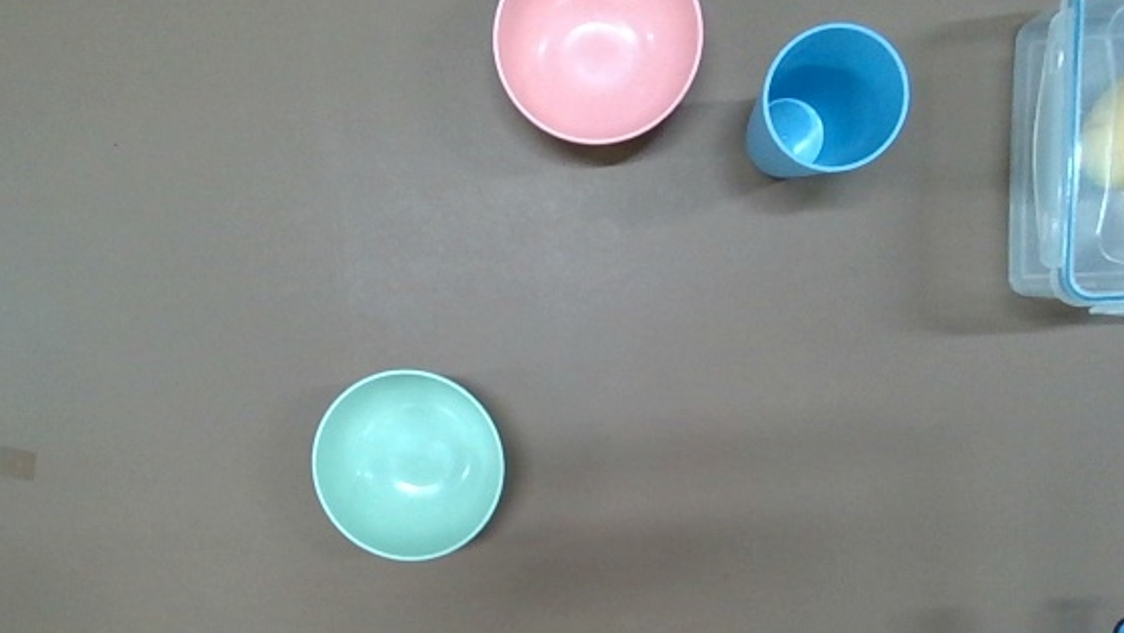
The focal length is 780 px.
Verify: width of the pale green bowl at pixel <409, 465> > 0.3 metres? Write 1 for yes and 0 for no.

0

